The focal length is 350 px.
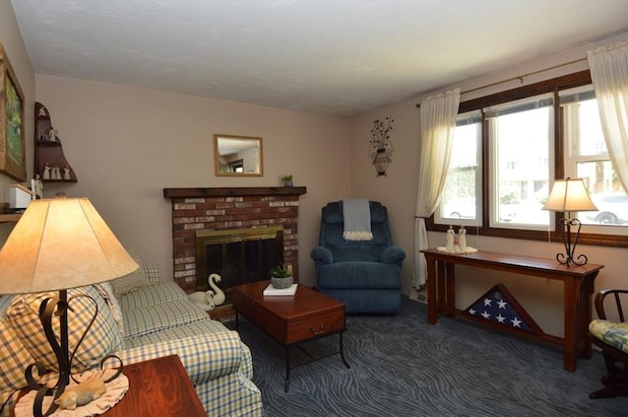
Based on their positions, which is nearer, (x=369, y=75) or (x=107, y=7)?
(x=107, y=7)

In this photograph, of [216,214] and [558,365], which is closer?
[558,365]

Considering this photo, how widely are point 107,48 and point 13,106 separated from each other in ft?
3.08

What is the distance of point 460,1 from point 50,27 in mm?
2617

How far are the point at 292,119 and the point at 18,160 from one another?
3039mm

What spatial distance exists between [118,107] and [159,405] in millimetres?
3188

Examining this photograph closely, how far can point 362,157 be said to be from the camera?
4.91 meters

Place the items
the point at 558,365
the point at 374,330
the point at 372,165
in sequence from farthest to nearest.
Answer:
1. the point at 372,165
2. the point at 374,330
3. the point at 558,365

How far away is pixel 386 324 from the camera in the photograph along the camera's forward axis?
134 inches

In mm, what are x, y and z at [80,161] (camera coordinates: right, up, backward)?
(-2199, 441, -3293)

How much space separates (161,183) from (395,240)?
9.29ft

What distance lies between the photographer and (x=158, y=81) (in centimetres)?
339

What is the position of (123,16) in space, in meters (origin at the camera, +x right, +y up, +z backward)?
(-1.19, 1.20, -2.18)

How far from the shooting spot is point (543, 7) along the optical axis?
217 cm

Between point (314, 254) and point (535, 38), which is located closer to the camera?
point (535, 38)

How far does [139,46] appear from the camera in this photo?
8.51ft

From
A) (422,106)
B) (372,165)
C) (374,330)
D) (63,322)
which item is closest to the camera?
(63,322)

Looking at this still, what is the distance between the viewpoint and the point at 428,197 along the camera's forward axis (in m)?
3.84

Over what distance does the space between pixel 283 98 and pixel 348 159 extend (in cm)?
148

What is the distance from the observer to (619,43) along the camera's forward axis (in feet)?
8.13

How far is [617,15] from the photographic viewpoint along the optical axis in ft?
7.53

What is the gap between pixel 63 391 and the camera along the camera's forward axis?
1099mm

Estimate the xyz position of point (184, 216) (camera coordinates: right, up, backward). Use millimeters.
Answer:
(-1388, -86, -3746)
